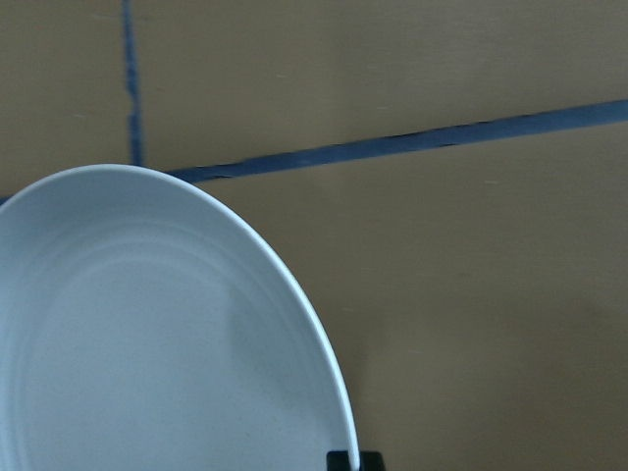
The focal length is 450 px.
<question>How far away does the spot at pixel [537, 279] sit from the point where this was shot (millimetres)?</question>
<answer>Approximately 216 mm.</answer>
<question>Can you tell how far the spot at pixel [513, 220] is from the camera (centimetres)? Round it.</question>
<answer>The spot at pixel [513, 220] sits about 22 cm away.</answer>
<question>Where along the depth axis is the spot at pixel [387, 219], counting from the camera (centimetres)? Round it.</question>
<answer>Somewhere near 24 cm.</answer>
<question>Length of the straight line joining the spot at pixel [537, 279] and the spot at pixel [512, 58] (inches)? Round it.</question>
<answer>I get 4 in.</answer>
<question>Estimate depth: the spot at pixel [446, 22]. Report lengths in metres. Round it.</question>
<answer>Looks like 0.24 m.</answer>
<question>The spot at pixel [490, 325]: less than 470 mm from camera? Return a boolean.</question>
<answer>True</answer>
